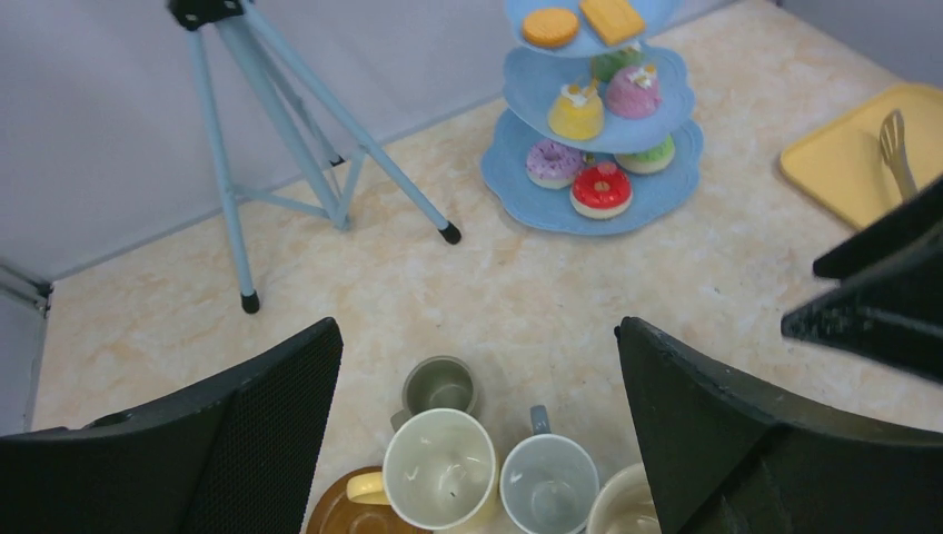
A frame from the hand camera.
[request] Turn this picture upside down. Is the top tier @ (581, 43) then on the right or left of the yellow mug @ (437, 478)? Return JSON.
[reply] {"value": "left"}
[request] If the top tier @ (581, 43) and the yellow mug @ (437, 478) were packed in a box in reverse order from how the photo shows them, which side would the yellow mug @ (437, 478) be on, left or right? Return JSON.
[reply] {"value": "right"}
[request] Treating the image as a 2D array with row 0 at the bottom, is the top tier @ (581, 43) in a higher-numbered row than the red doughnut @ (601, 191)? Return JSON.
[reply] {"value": "yes"}
